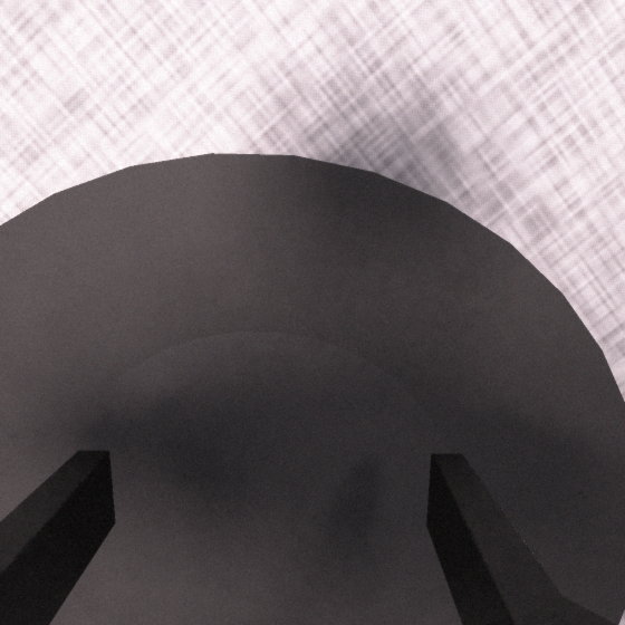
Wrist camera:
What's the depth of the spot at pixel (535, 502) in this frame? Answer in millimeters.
161 millimeters
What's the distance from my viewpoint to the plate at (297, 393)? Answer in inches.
6.2 inches
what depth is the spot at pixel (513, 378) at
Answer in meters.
0.150 meters
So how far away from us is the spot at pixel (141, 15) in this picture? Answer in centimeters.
13.8 centimeters
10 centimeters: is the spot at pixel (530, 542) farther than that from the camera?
yes
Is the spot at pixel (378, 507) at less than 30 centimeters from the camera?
yes
